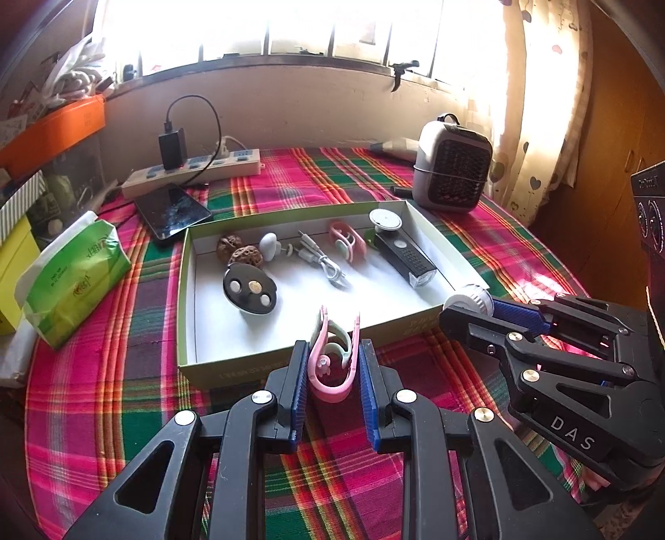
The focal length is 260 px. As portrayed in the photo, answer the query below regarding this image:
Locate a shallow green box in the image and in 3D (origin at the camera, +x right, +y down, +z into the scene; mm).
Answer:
[253,363], at (-45, 46, 136)

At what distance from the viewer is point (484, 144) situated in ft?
0.893

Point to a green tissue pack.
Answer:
[75, 273]

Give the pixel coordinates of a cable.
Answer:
(324, 261)

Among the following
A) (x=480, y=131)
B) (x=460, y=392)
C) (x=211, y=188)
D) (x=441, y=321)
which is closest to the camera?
(x=441, y=321)

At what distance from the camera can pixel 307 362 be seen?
107 millimetres

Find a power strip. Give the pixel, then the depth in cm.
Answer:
(191, 170), 33.4 cm

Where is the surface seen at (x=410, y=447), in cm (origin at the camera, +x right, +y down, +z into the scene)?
(2.2, 4.7, 6.0)

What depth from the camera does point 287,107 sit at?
450 millimetres

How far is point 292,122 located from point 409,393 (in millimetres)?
569

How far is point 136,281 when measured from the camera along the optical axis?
20.0 centimetres

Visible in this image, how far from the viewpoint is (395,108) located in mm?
510

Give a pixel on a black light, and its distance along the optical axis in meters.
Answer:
(405, 258), 0.225 meters

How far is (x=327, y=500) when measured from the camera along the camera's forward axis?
106 millimetres

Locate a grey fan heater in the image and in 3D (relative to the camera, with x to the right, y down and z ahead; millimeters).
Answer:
(450, 168), at (159, -154, 294)

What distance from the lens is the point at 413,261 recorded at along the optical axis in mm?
222

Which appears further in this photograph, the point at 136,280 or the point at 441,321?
the point at 136,280

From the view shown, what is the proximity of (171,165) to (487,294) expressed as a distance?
1.499ft

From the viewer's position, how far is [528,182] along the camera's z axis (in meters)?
0.663

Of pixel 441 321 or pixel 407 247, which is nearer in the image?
pixel 441 321

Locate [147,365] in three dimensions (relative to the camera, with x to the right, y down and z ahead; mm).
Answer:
(-138, 62, 148)

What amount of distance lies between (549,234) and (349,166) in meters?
0.902
